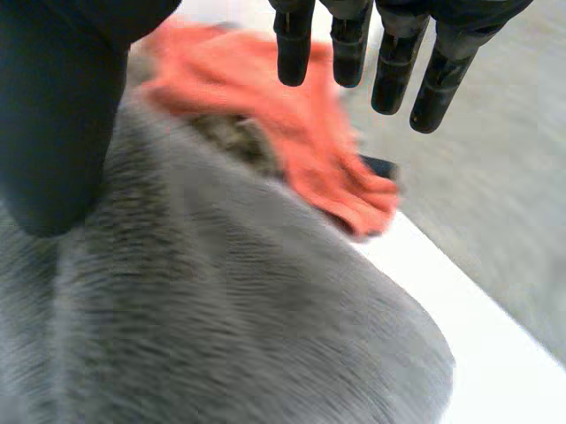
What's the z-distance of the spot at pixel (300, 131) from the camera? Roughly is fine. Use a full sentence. The z-distance from the camera to the spot at pixel (300, 131) is 44 cm.
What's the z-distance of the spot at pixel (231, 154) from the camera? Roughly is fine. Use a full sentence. The z-distance from the camera to the spot at pixel (231, 154) is 40 cm.
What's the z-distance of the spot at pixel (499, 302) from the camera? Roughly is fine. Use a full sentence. The z-distance from the camera to the spot at pixel (499, 302) is 58 cm.
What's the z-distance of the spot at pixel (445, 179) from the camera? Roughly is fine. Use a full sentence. The z-distance from the camera to the spot at pixel (445, 179) is 68 cm.
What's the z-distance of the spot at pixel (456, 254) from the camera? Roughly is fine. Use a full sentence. The z-distance from the camera to the spot at pixel (456, 254) is 64 cm.
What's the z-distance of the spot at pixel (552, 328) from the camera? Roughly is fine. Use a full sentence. The z-distance from the camera to the spot at pixel (552, 328) is 53 cm.
